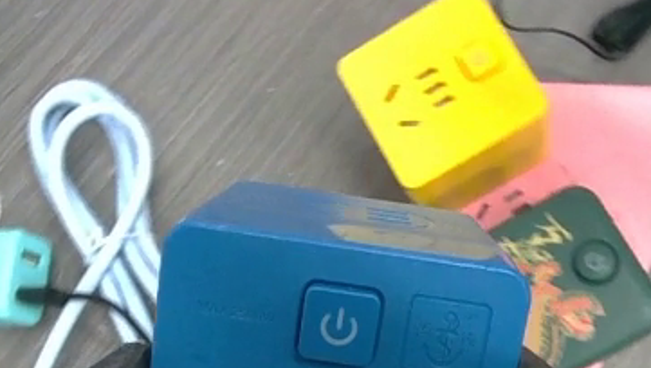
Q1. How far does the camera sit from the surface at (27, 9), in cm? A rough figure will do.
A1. 42 centimetres.

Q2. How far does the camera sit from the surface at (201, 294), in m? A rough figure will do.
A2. 0.12 metres.

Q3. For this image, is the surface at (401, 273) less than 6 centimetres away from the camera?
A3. Nope.

